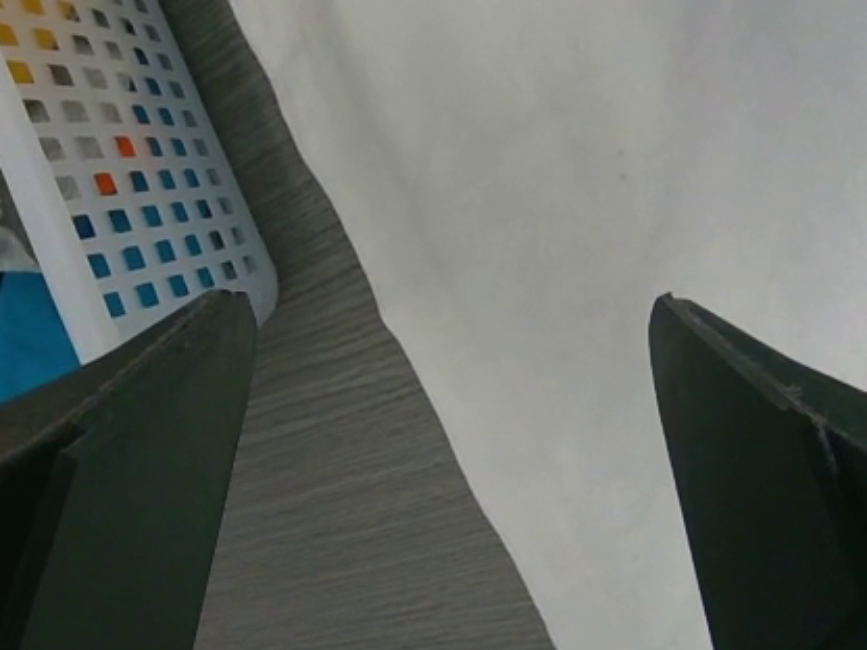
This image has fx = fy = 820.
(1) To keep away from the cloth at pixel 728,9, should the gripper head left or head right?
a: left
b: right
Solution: a
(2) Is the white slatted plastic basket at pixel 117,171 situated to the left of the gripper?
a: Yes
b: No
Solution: a
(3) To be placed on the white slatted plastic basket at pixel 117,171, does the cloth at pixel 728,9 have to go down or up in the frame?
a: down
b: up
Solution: a
